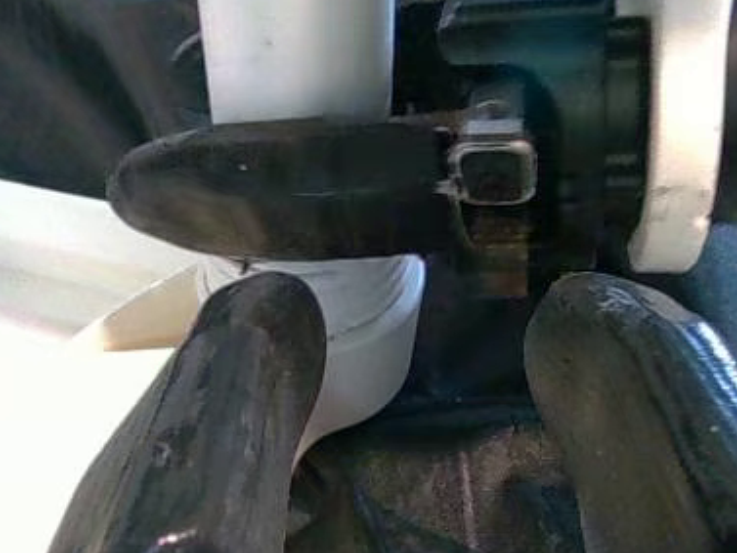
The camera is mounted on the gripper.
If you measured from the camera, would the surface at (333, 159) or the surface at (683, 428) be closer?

the surface at (683, 428)

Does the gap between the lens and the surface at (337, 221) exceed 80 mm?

yep

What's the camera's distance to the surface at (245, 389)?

71 mm

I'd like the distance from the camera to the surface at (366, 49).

131 mm

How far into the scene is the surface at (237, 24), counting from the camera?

128 mm

